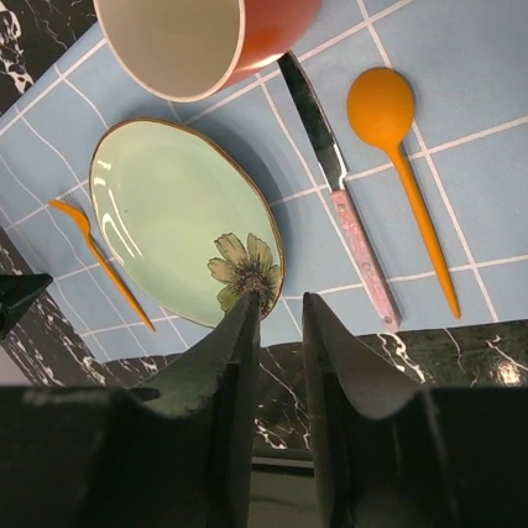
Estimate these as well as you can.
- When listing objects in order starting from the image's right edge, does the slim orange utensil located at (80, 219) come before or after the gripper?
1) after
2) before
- 1
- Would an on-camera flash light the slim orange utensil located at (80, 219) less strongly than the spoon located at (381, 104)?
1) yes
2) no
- 1
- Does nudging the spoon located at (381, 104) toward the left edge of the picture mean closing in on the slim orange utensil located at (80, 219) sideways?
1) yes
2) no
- 1
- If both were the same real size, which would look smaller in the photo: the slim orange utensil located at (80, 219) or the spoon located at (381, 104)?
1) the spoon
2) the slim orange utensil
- 2
